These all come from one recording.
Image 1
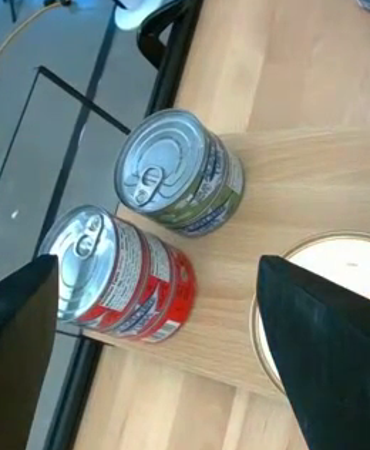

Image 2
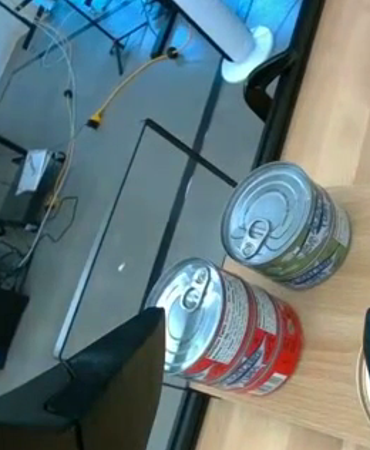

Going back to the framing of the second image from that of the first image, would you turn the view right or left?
left
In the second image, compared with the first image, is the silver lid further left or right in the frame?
right
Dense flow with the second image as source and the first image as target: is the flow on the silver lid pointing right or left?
left
